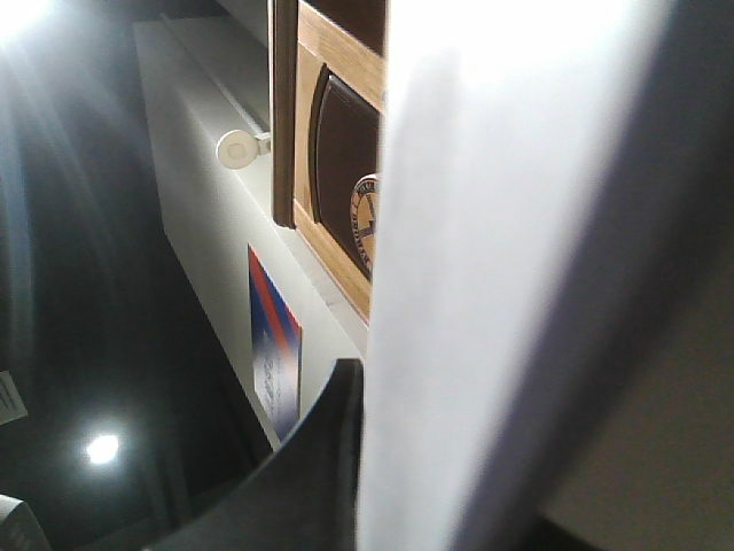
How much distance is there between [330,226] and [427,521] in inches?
39.23

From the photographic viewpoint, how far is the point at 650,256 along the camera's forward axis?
6.9 centimetres

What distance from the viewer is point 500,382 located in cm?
5.2

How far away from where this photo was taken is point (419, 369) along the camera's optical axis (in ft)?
0.216

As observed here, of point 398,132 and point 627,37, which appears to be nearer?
point 627,37

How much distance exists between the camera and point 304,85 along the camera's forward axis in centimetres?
100.6

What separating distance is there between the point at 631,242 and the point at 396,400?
0.034m

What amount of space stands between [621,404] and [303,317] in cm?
130.8

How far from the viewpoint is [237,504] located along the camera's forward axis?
71mm

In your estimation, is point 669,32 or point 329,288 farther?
point 329,288

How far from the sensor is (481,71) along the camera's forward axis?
0.049m

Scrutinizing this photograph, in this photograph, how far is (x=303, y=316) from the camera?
1484 mm

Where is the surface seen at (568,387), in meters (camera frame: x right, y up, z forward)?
(0.023, -0.015, 0.066)

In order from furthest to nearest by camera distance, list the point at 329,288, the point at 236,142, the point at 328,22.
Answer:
the point at 236,142, the point at 329,288, the point at 328,22

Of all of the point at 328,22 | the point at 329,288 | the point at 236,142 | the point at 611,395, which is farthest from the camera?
the point at 236,142

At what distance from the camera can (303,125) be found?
1076mm

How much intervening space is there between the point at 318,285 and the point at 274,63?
494 mm

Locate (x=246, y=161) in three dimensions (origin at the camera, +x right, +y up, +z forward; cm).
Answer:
(-33.7, 27.0, 154.5)

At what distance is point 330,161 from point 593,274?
939 mm

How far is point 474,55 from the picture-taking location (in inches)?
1.95

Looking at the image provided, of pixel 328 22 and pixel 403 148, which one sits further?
pixel 328 22

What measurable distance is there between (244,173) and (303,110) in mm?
633

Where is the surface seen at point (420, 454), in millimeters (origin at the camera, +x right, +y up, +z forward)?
(6, -23, 67)
